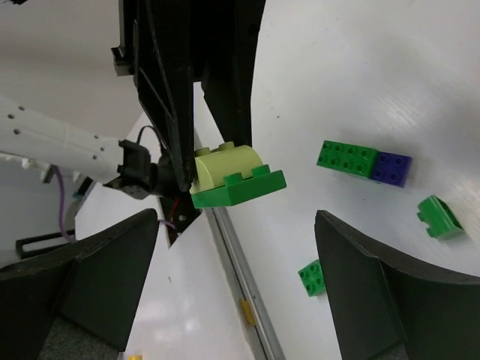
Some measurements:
Prompt: Someone behind the camera is looking at the small green plastic brick at (352, 159). Which way should they turn their head to see the cream rounded studded plastic brick at (229, 159), right or left?
Response: Left.

Prompt: Suppose scene points in front of the lens get negative z values. Which object's z is the minimum of the two, the small green plastic brick at (352, 159) or the cream rounded studded plastic brick at (229, 159)?
Response: The small green plastic brick.

Prompt: If the cream rounded studded plastic brick at (229, 159) were exchanged with the small green plastic brick at (352, 159), would the cream rounded studded plastic brick at (229, 159) have to travel leftward in the camera's view?
Response: No.

